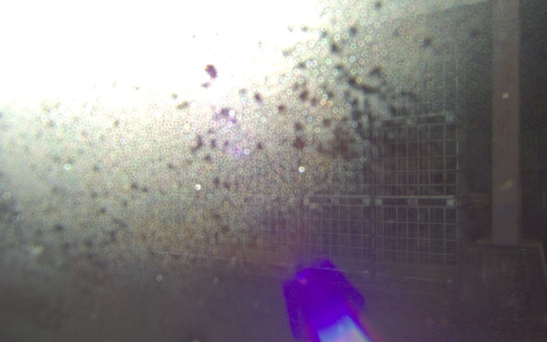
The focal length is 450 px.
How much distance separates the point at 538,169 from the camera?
18.2 meters

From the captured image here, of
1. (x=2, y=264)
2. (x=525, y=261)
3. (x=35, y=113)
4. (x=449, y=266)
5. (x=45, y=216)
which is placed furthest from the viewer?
(x=35, y=113)

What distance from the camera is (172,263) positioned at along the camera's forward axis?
870 centimetres

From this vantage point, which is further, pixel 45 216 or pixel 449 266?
pixel 45 216

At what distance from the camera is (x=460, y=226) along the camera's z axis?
281 inches

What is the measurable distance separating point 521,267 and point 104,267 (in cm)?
699

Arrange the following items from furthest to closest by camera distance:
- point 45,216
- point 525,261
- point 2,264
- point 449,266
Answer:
point 45,216, point 2,264, point 449,266, point 525,261

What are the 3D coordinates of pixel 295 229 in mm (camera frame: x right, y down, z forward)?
(460, 1193, 9478)

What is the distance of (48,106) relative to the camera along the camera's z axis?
20.3 metres

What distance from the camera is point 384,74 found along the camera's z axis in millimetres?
7501

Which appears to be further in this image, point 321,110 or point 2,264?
point 2,264

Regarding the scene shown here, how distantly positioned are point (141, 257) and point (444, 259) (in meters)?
5.94

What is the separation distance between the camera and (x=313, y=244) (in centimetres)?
830

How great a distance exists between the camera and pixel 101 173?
16999mm

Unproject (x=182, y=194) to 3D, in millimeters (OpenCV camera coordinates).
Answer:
(-2191, 536, 10793)

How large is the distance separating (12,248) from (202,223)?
223 inches

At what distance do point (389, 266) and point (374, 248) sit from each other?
4.37ft

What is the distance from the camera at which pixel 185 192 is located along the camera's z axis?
10831mm

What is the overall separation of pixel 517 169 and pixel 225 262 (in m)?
5.22

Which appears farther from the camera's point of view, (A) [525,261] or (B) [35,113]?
(B) [35,113]

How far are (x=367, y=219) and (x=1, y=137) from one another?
28.8 m

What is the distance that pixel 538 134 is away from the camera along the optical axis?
18303 millimetres

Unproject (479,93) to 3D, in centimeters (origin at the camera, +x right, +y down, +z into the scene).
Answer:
(688, -248, 1533)
